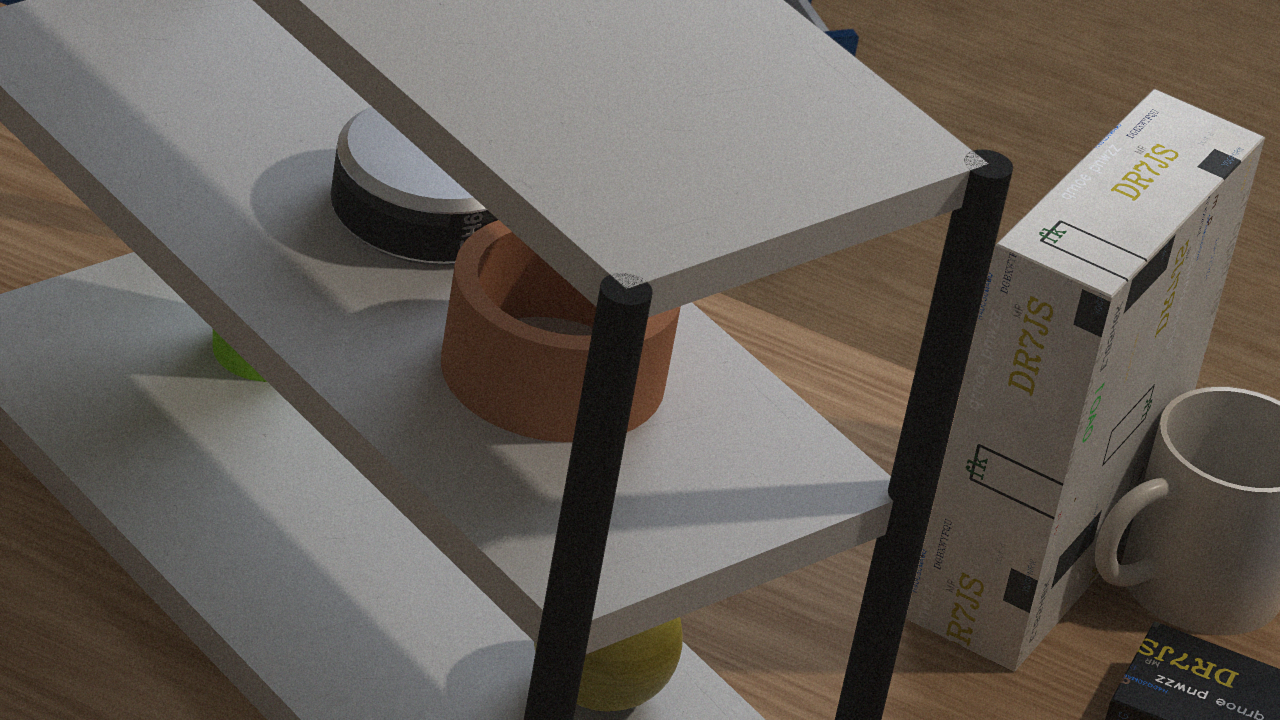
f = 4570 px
Operator: How far does the camera sit from the spot at pixel <495, 48> (centimeters)?
Robot: Approximately 180 cm.
Operator: How far does the camera sit from the spot at pixel <1217, 379> (centimeters)?
Robot: Approximately 388 cm.
Operator: How far does the camera sit from the spot at pixel <1141, 461> (centimeters)?
Robot: Approximately 213 cm.
Operator: How far does the camera sit from the mug located at <1204, 516> (centimeters)?
Robot: Approximately 209 cm.
Operator: How far does the camera sit from the box located at <1079, 371> (centimeters)?
Robot: Approximately 199 cm.
Operator: How far does the camera sit from the spot at pixel <1206, 411> (centimeters)?
Robot: Approximately 215 cm.
Operator: Pick the nearer of the spot at pixel <1115, 117> and the spot at pixel <842, 185>.
Robot: The spot at pixel <842, 185>.
Operator: The mug located at <1204, 516> is how far from the box located at <1079, 371> (centimeters)?
Robot: Approximately 14 cm.
